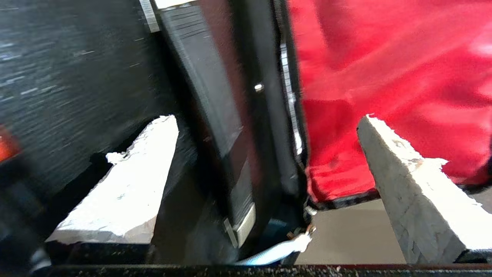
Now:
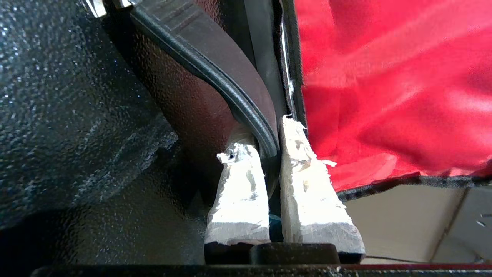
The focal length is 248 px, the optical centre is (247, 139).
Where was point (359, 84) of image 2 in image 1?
[402, 109]
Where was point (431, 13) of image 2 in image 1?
[473, 50]
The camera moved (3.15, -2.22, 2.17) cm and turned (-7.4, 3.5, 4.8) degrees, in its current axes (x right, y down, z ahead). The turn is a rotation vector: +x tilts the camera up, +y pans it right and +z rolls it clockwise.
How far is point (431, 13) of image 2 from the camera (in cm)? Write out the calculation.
Match in image 1: (473, 50)
Lens distortion: small
Without the rotation = (473, 50) rotated by (7.4, -3.5, -4.8) degrees = (450, -1)
Parallax in x = 450 − 431 = 19 px
Pixels from centre = 450 − 247 = 203 px
Depth = (focal length × move right − pixels from centre × move ahead) / parallax = (248 × 3.15 − 203 × 2.17) / 19 = (781.2 − 440.51) / 19 = 340.69 / 19 = 17.9 cm
